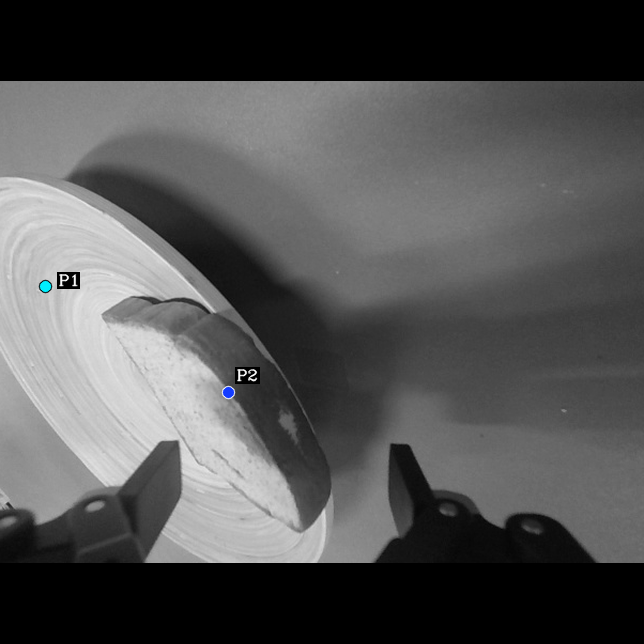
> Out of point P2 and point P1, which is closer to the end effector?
point P2
